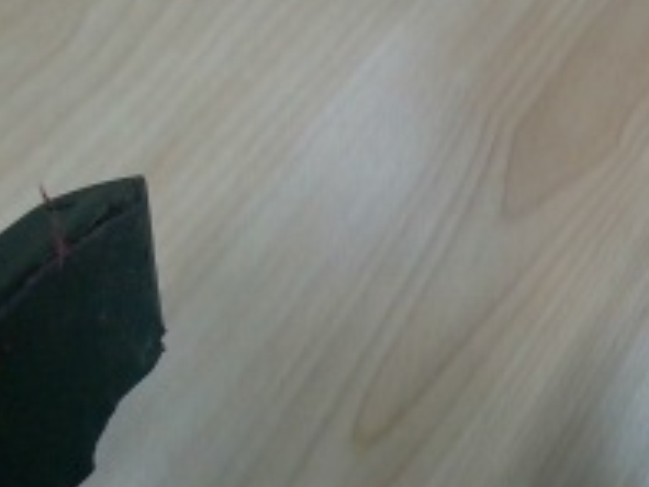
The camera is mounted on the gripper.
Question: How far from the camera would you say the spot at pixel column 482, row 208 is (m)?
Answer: about 0.161 m

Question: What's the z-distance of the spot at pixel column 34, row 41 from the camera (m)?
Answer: about 0.205 m

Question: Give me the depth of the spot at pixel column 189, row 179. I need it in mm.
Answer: about 177 mm

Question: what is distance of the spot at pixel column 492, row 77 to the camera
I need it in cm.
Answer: about 17.6 cm

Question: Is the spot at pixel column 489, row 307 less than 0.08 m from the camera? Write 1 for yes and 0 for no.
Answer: 0

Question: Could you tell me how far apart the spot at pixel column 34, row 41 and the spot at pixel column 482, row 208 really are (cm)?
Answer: about 13.2 cm

